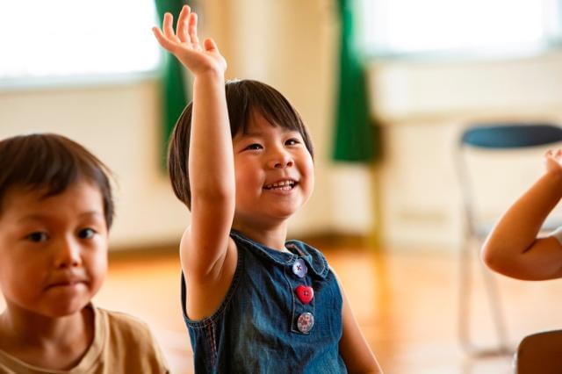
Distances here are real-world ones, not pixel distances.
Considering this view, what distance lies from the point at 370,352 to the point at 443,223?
7601 mm

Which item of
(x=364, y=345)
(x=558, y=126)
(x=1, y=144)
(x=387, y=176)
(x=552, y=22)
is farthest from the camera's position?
(x=387, y=176)

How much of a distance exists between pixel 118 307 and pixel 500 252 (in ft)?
17.4

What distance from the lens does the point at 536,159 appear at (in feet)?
29.6

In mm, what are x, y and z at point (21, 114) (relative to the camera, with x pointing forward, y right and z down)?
(10164, -1620, -452)

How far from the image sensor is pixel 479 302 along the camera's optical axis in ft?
24.9

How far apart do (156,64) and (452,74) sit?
2.06 metres

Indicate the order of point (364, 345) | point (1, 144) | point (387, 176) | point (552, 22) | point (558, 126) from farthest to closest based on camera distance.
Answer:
point (387, 176), point (552, 22), point (558, 126), point (364, 345), point (1, 144)

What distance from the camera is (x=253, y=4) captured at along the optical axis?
36.8 ft

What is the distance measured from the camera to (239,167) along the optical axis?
92.1 inches

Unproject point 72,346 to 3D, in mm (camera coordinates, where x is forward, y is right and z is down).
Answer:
(2059, -264, 202)

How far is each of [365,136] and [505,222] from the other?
812 centimetres

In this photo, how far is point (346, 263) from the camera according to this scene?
987 cm

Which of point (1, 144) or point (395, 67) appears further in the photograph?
point (395, 67)

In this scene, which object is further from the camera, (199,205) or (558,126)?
(558,126)

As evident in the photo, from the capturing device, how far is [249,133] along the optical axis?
7.80ft

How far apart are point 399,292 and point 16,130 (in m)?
3.12

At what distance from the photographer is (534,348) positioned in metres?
2.16

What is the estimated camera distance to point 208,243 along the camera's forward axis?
215 cm

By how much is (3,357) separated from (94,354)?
0.43ft

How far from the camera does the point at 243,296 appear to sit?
2.29 metres

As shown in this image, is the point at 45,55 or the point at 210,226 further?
the point at 45,55

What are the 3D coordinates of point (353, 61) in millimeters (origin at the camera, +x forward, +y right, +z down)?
(10577, 471, -813)
